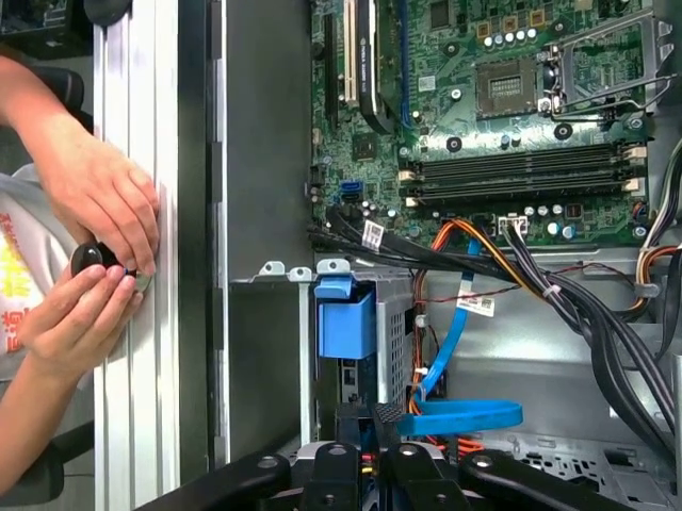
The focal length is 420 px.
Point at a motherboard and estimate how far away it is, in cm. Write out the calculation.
Pixel: (491, 112)
Endpoints: (313, 124), (650, 124)
Size in the image = 650 − 313 = 337 px
True size ≈ 24.6 cm
Depth = focal length × true size / size in the image = 420 × 24.6 / 337 = 30.7 cm
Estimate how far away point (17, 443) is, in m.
0.490
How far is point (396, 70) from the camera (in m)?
0.309
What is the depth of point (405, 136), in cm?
33.7
